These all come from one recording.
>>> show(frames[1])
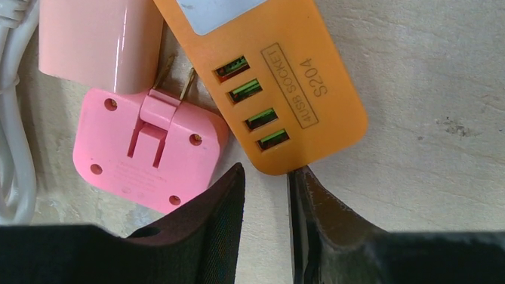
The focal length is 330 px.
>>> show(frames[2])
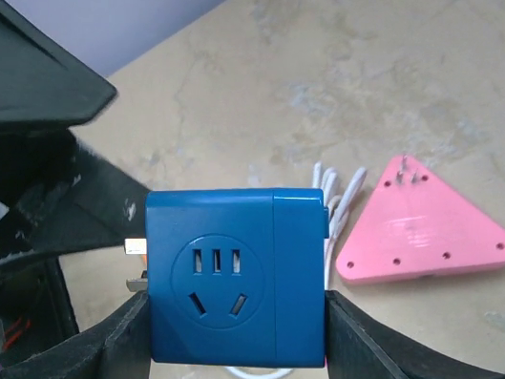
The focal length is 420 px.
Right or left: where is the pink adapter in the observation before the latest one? Left.
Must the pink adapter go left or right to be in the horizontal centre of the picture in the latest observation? Left.
